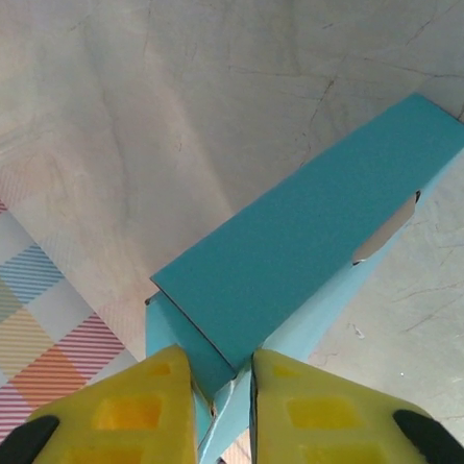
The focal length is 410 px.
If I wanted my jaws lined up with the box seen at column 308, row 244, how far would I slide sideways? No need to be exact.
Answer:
2 cm right
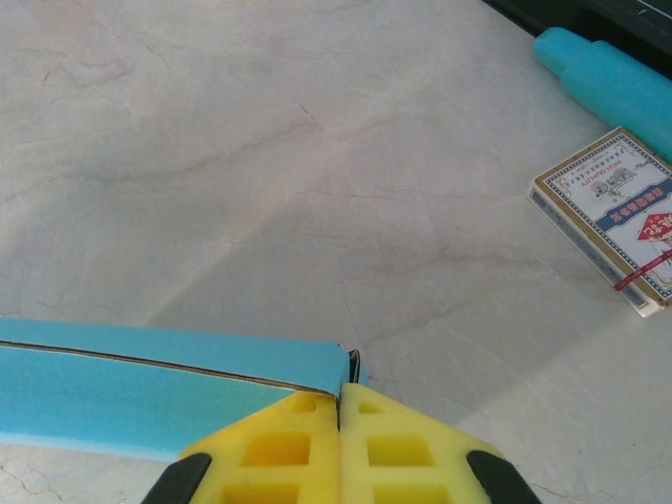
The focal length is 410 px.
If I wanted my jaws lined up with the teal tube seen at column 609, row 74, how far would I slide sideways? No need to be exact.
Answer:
15 cm right
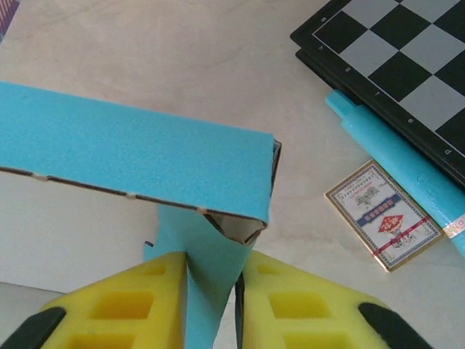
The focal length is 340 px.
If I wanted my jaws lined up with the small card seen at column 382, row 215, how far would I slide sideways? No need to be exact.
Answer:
16 cm right
